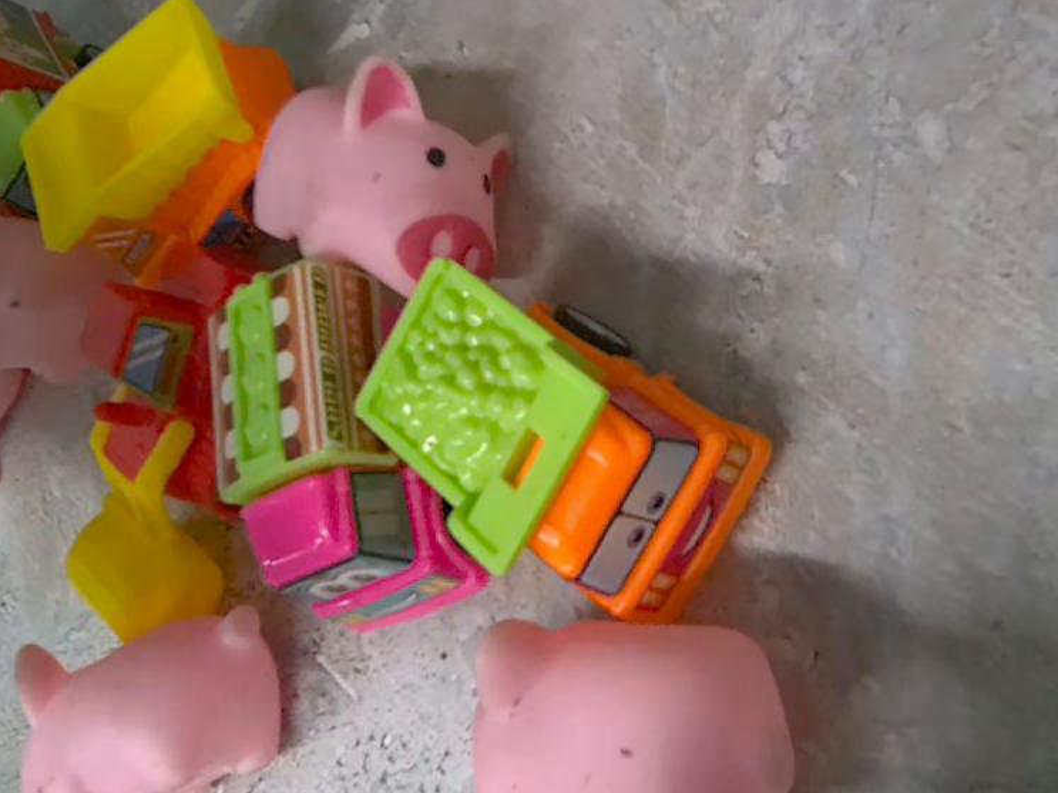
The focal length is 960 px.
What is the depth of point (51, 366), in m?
0.19
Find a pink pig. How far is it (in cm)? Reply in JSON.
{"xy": [373, 185], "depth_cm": 14.0}
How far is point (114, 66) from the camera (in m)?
0.17
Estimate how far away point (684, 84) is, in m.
0.15
